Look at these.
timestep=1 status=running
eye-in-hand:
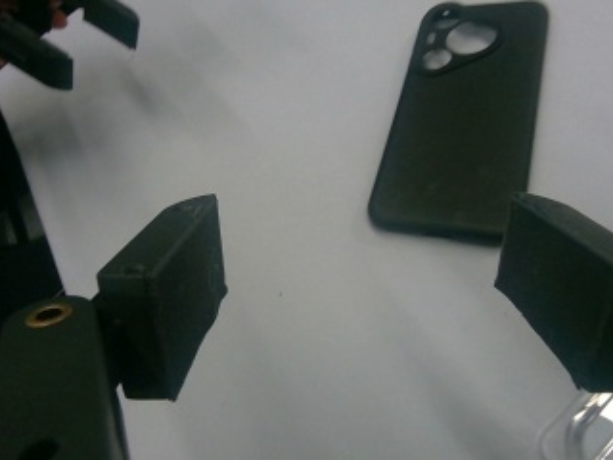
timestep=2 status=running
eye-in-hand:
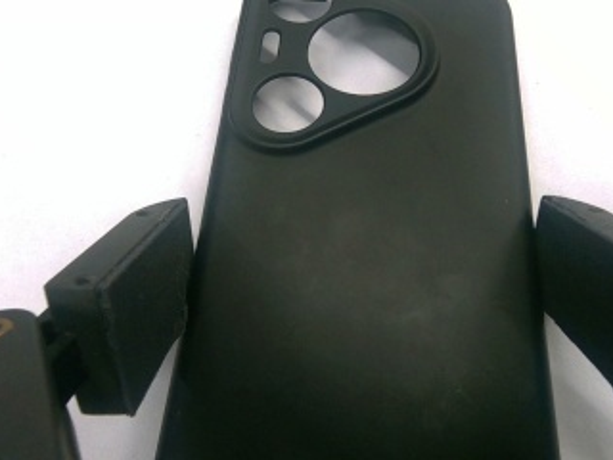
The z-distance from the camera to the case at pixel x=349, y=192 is 8.9 centimeters.
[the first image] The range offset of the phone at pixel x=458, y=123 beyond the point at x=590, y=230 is 14.4 centimeters.
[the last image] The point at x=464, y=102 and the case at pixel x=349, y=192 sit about 3.5 centimeters from each other.
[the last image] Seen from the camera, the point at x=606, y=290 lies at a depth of 6.7 centimeters.
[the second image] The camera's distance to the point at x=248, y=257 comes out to 8.7 centimeters.
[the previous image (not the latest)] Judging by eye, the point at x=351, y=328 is 20.3 centimeters from the camera.
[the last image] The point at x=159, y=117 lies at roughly 11.8 centimeters from the camera.
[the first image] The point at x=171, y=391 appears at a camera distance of 7.7 centimeters.
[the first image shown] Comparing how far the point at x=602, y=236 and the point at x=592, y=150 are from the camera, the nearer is the point at x=602, y=236.
